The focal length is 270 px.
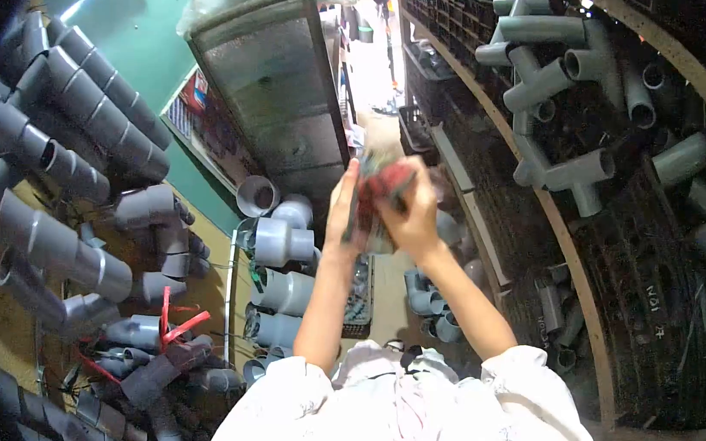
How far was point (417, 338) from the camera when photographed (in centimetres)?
114.4

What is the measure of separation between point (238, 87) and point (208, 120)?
0.546ft

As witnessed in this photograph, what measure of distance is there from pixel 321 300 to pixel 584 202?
0.346 metres

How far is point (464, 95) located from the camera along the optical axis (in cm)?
65.9

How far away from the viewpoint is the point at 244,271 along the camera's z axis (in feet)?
2.620

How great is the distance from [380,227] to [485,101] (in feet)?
1.192

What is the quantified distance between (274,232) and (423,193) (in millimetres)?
531

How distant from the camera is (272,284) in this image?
2.393 ft

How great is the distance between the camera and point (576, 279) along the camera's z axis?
260mm

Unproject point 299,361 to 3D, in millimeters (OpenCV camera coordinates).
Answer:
(-70, 177, 295)

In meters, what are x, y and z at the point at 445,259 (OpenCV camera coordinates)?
(0.113, 0.048, 0.310)

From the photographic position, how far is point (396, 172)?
0.259m

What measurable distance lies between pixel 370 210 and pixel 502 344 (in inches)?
9.68

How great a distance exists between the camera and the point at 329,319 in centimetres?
33.3

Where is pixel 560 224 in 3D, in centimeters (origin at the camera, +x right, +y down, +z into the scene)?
(29.4, 0.6, 29.3)

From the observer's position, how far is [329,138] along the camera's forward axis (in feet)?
2.714

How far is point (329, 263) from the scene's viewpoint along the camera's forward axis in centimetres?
31.6

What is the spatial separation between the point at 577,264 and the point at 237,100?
0.944 m
